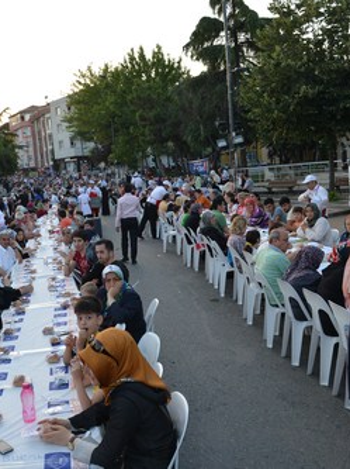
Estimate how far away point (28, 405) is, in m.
3.508
